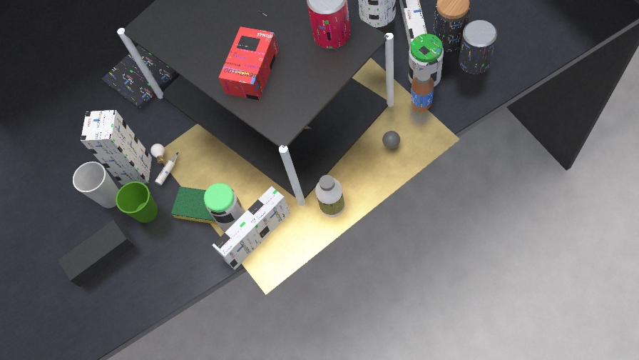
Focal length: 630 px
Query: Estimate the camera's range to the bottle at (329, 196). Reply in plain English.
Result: The depth of the bottle at (329, 196) is 1.26 meters.
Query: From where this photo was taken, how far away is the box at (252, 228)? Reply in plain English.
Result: From the look of it, the box at (252, 228) is 1.26 meters from the camera.
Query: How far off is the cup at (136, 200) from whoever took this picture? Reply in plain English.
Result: Along the camera's viewing axis, the cup at (136, 200) is 1.40 meters out.
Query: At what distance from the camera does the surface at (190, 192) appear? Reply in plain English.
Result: From the viewpoint of this photo, the surface at (190, 192) is 1.38 meters away.
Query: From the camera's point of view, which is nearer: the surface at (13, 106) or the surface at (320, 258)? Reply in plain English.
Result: Between the surface at (13, 106) and the surface at (320, 258), the one that comes first in depth is the surface at (13, 106).
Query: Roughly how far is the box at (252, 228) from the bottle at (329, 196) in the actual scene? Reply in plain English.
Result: Measured point to point, the box at (252, 228) and the bottle at (329, 196) are 0.17 meters apart.
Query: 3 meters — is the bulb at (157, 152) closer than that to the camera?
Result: yes
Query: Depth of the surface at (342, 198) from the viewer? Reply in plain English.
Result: The range from the camera to the surface at (342, 198) is 1.31 meters.
